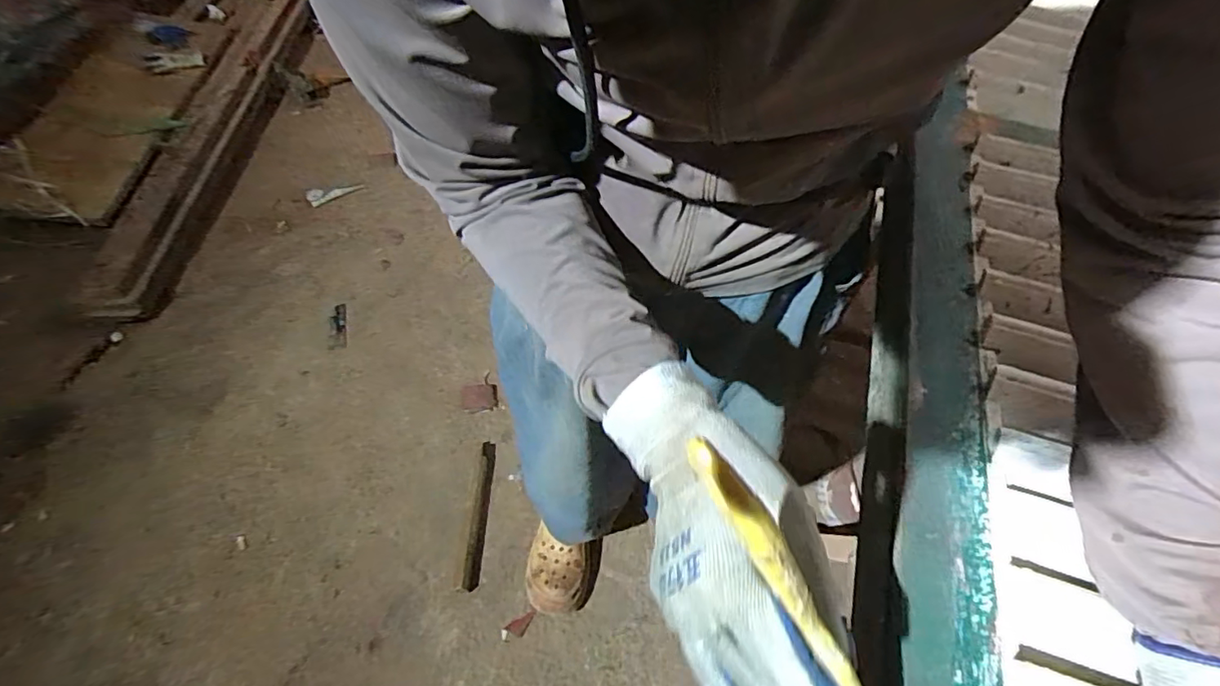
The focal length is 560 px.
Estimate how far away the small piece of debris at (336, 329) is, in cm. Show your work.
Edges: (338, 304), (337, 348)
Real size ≈ 11.6 cm
Size in pixels = √((338 − 337)² + (348 − 304)²) = 44 px
Depth = focal length × real size / size in pixels = 560 × 11.6 / 44 = 147.6 cm
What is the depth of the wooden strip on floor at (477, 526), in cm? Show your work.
Edges: (489, 441), (468, 592)
Real size ≈ 31.7 cm
Size in pixels = √((489 − 468)² + (592 − 441)²) = 152 px
Depth = focal length × real size / size in pixels = 560 × 31.7 / 152 = 116.8 cm
